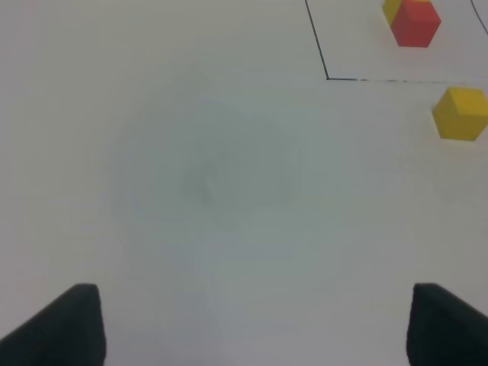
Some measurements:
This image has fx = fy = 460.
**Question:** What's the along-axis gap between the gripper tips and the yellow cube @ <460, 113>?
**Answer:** About 36.4 cm.

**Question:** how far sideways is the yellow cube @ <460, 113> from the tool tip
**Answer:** Around 21.5 cm to the right.

